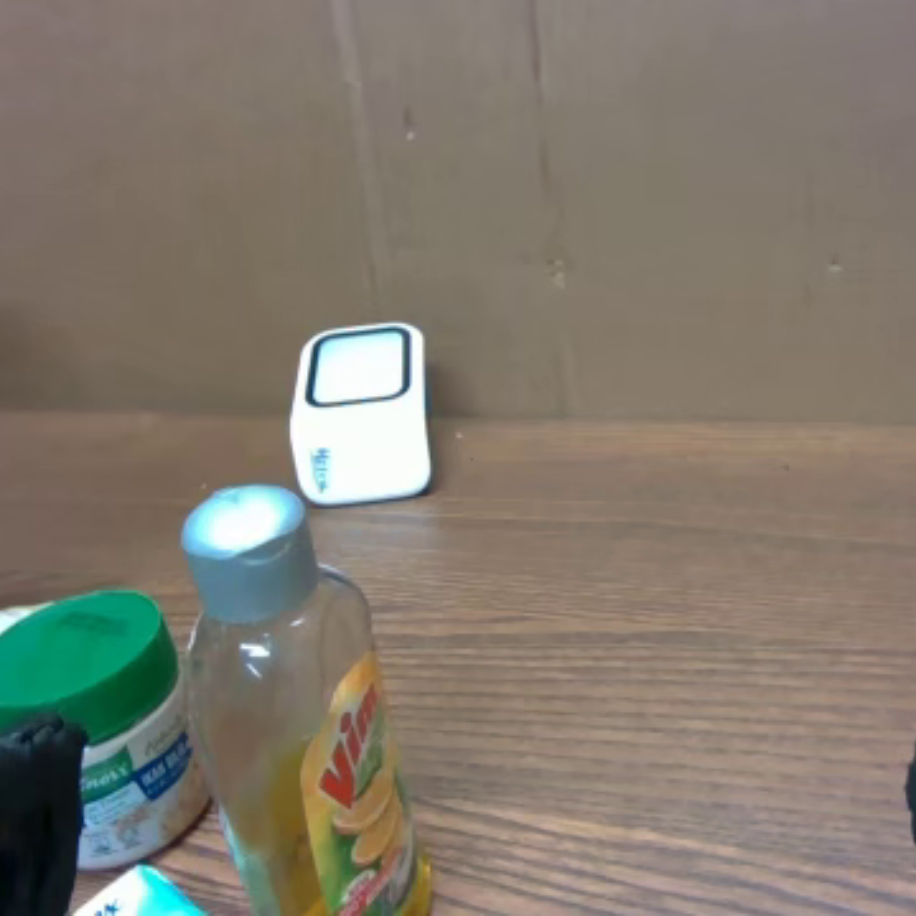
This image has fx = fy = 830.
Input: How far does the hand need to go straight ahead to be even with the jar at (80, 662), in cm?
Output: Approximately 16.0 cm.
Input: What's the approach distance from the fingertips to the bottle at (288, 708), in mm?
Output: 94 mm or so.
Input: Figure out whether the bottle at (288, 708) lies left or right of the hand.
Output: From what I can see, left.
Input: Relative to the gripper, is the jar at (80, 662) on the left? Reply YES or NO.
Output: YES
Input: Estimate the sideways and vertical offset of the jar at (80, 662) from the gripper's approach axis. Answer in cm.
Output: Aligning the claw with the jar at (80, 662) in the tool frame takes 15.6 cm to the left and 11.6 cm down.
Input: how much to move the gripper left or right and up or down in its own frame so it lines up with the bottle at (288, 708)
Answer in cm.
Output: It's 6.0 cm to the left and 7.7 cm down in the gripper's frame.
